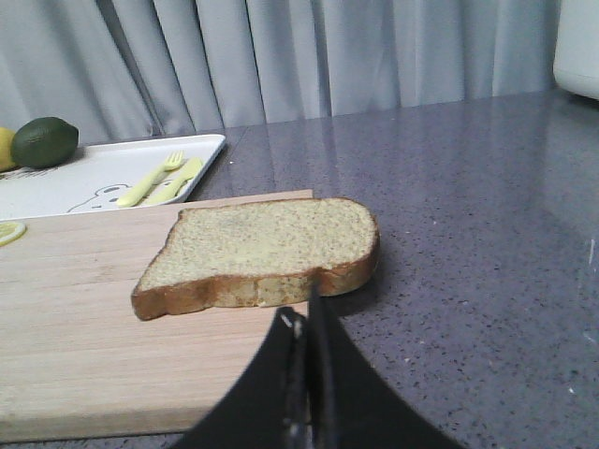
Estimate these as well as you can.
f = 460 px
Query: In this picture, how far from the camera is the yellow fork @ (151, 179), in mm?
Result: approximately 516 millimetres
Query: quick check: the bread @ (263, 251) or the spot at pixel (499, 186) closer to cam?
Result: the bread @ (263, 251)
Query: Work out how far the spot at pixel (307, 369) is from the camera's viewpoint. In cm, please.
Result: approximately 9.5 centimetres
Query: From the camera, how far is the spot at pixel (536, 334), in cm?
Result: approximately 23.3 centimetres
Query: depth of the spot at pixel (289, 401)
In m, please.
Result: approximately 0.073 metres
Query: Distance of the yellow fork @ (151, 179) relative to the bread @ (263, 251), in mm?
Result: approximately 285 millimetres
